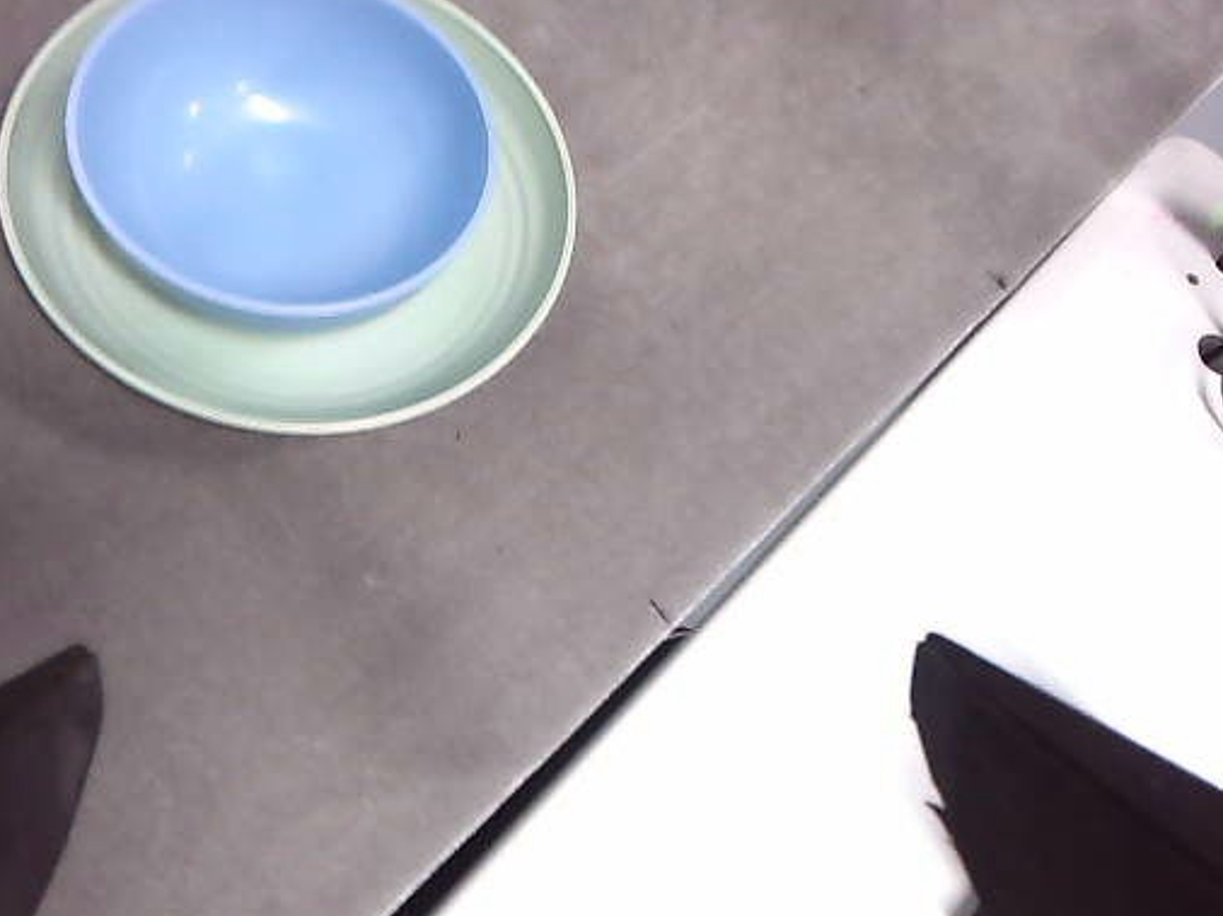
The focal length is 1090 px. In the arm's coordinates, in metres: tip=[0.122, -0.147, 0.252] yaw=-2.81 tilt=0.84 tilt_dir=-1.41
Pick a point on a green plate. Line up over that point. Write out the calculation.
Green plate: at (392, 368)
Where the gripper would land: (376, 851)
Gap right in the picture: about -0.003 m
Gap up in the picture: about 0.158 m
Picture right, in the arm's axes = (cos(yaw), sin(yaw)) = (cos(-2.81), sin(-2.81)) = (-0.946, -0.326)
Picture up, in the arm's axes = (-sin(yaw), cos(yaw)) = (0.326, -0.946)
Move = gap right * picture right + gap up * picture up = -0.003 * (-0.946, -0.326) + 0.158 * (0.326, -0.946) = (0.054, -0.148) m
Target = tip + move = (0.122, -0.147) + (0.054, -0.148) = (0.176, -0.295) m
Length of the move = sqrt(0.054^2 + (-0.148)^2) = 0.158 m
Lined up to begin with (within 0.02 m)? 0.158 >= 0.02, so no
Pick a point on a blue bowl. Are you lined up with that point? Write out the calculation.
Blue bowl: at (281, 138)
Where the gripper would land: (376, 851)
Gap right in the picture: about -0.049 m
Gap up in the picture: about 0.251 m
Picture right, in the arm's axes = (cos(yaw), sin(yaw)) = (cos(-2.81), sin(-2.81)) = (-0.946, -0.326)
Picture up, in the arm's axes = (-sin(yaw), cos(yaw)) = (0.326, -0.946)
Move = gap right * picture right + gap up * picture up = -0.049 * (-0.946, -0.326) + 0.251 * (0.326, -0.946) = (0.128, -0.221) m
Target = tip + move = (0.122, -0.147) + (0.128, -0.221) = (0.250, -0.368) m
Length of the move = sqrt(0.128^2 + (-0.221)^2) = 0.255 m
Lined up (within 0.02 m)? 0.255 >= 0.02, so no
